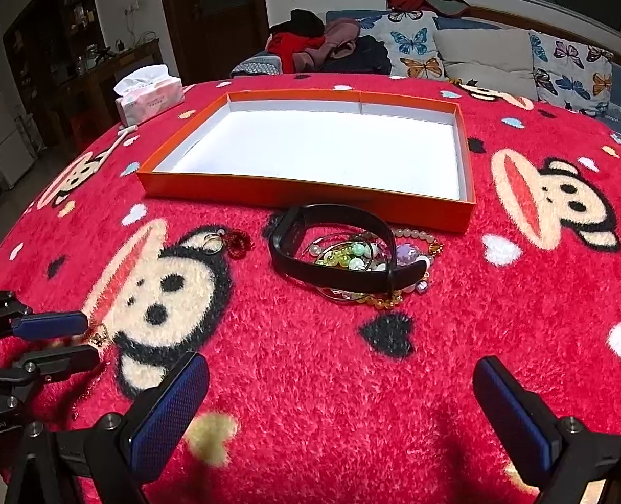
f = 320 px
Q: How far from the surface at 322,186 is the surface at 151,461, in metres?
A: 0.193 metres
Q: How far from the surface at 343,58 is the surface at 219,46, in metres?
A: 1.321 metres
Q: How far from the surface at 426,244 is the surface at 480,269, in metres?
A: 0.043 metres
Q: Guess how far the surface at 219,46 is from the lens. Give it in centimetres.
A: 204.1 centimetres
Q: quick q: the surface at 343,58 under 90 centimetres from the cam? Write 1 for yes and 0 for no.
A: 0
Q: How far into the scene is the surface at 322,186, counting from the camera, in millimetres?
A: 219 millimetres
